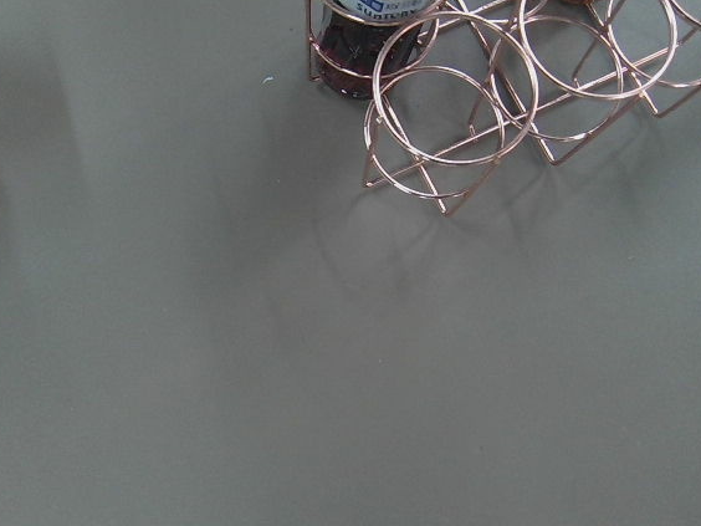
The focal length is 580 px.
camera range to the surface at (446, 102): 43.5 cm
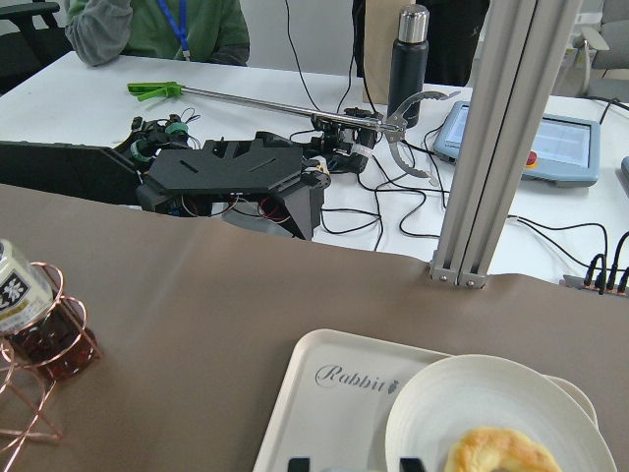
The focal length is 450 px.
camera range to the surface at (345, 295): 56.6 cm
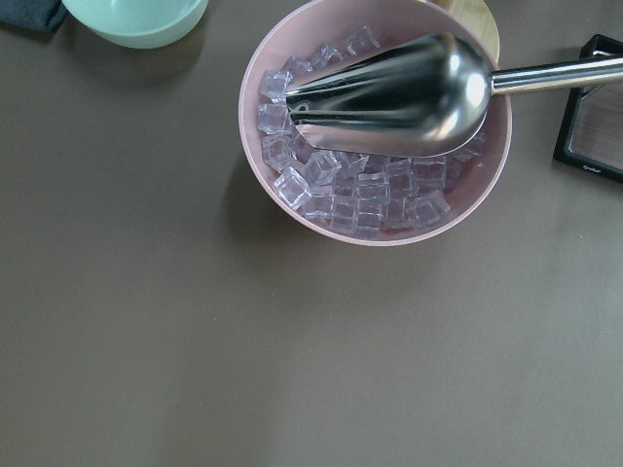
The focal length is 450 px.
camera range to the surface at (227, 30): 43.6 cm
